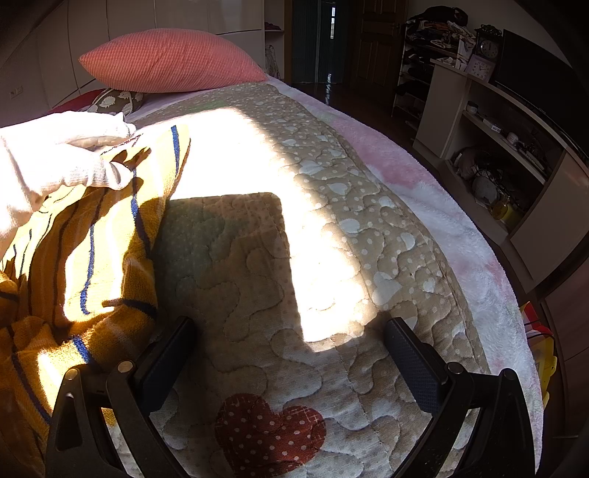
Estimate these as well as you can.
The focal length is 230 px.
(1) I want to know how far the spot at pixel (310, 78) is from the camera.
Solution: 2193 millimetres
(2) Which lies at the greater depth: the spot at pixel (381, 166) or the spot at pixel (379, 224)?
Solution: the spot at pixel (381, 166)
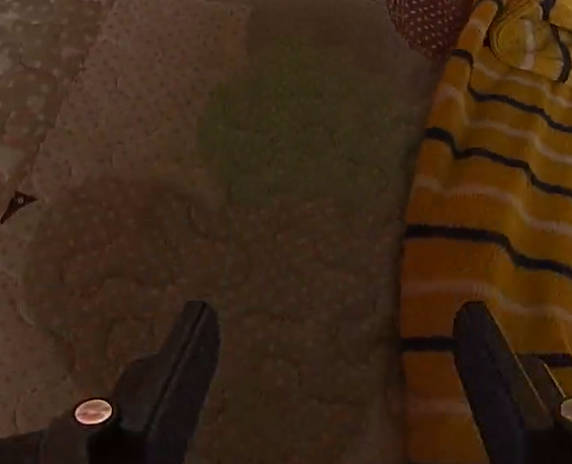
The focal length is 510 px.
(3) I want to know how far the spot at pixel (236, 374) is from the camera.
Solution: 145 millimetres
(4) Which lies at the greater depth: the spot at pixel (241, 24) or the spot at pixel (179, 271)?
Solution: the spot at pixel (241, 24)
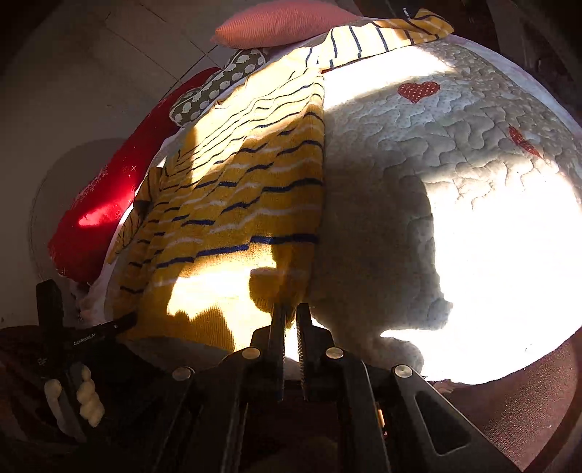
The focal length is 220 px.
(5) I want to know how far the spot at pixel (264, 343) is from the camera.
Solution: 88 millimetres
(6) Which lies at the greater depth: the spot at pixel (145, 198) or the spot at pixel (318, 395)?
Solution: the spot at pixel (145, 198)
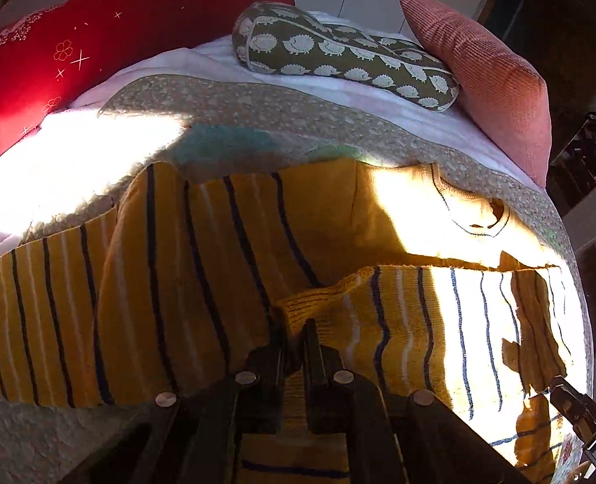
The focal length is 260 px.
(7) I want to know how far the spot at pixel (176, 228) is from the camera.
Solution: 146 millimetres
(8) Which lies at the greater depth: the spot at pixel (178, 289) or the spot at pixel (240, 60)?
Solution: the spot at pixel (240, 60)
